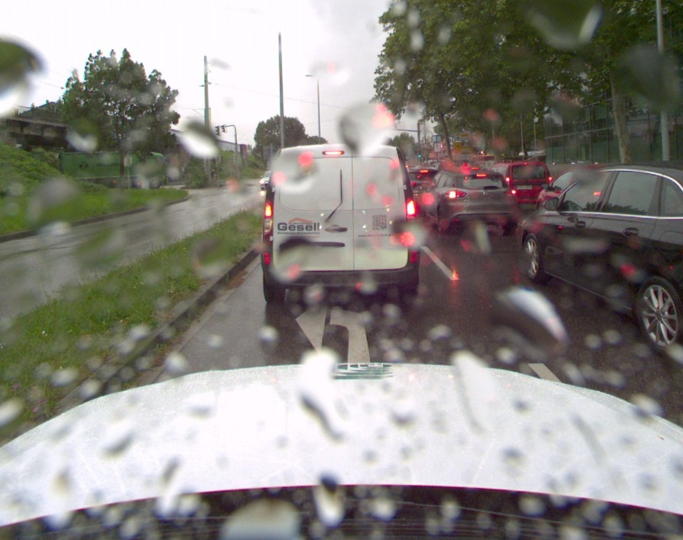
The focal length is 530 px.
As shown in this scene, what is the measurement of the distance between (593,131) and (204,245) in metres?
38.7

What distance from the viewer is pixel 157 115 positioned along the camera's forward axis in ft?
102

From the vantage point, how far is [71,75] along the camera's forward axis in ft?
98.4

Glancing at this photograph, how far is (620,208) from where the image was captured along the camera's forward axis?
16.7 feet

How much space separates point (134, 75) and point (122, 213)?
488 inches

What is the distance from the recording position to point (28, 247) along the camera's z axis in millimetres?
16551

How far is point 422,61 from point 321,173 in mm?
27675

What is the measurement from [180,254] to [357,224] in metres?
3.99

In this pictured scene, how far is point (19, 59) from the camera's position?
1833 cm

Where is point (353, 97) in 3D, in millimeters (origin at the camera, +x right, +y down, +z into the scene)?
(127, -1783, 5352)

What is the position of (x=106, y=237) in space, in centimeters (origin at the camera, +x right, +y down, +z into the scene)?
(-619, -88, 1406)

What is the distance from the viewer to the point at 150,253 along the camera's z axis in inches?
422

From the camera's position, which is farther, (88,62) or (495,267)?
(88,62)

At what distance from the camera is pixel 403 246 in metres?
5.68

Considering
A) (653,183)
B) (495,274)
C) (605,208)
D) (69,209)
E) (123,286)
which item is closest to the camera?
(653,183)

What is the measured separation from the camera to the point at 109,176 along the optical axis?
5030cm

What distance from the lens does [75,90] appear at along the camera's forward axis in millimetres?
29815

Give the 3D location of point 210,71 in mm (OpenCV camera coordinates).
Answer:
(-13149, -19478, 50456)

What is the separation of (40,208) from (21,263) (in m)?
13.8

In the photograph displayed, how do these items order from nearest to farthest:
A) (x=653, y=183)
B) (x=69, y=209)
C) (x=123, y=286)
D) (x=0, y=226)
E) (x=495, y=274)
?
(x=653, y=183) → (x=123, y=286) → (x=495, y=274) → (x=0, y=226) → (x=69, y=209)

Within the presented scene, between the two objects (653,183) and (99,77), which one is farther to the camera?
(99,77)

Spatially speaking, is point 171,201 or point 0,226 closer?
point 0,226

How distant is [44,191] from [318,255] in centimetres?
2740
